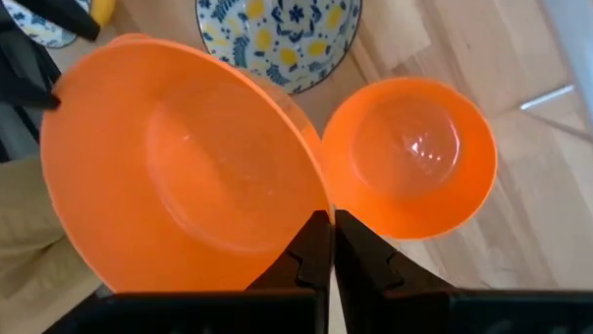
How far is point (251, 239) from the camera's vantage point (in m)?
0.159

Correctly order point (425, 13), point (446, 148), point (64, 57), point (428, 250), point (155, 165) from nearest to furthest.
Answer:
point (155, 165) < point (425, 13) < point (446, 148) < point (428, 250) < point (64, 57)

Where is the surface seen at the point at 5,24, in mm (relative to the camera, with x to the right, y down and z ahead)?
(-1388, -680, 1544)

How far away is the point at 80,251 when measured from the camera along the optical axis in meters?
0.135

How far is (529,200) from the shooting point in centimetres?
23.6

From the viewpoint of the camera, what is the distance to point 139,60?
0.112 metres

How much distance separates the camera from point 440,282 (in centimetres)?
6.0

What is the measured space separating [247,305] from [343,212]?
0.070 meters

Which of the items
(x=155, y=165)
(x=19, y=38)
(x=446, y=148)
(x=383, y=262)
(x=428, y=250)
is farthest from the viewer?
(x=19, y=38)

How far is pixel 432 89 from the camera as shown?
0.207 metres

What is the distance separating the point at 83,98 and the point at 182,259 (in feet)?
0.273

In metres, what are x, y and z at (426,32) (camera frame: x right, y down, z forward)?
(0.095, -0.098, 0.229)

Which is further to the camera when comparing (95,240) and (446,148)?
(446,148)

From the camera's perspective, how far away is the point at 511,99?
221mm

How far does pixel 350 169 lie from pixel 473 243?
4.74 inches

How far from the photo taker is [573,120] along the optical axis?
211 mm

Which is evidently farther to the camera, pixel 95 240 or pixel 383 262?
pixel 95 240

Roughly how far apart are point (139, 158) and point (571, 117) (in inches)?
10.73

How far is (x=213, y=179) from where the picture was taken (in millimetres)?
159

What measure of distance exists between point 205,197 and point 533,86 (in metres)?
0.228

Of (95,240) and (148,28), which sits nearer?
(95,240)

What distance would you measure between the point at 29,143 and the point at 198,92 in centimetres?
224.9

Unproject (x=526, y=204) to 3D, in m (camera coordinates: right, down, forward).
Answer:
(0.178, 0.029, 0.238)
